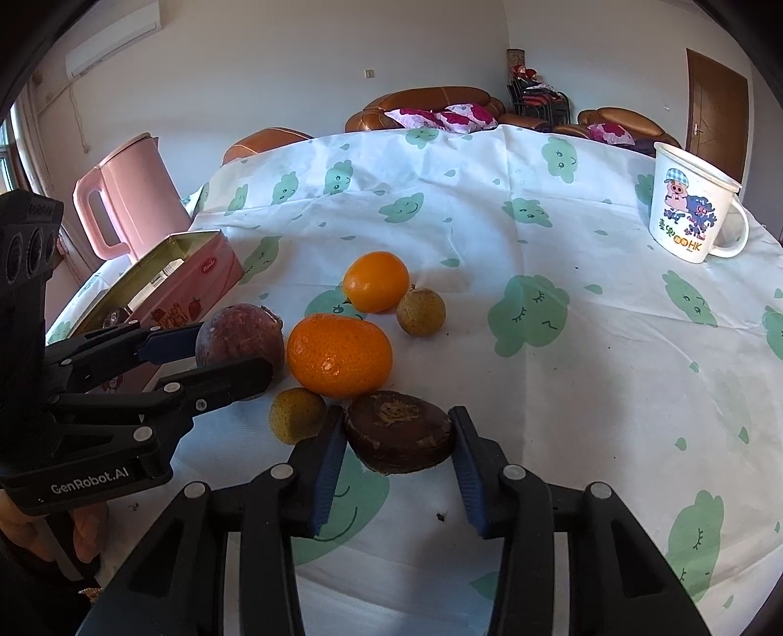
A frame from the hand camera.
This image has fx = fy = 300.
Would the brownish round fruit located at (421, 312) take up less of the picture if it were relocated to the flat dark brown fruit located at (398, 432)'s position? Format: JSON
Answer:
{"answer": "no"}
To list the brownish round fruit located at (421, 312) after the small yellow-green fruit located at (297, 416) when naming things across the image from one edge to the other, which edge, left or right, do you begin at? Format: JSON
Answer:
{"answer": "left"}
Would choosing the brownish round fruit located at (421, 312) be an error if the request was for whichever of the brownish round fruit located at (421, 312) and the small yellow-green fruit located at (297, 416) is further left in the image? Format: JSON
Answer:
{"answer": "yes"}
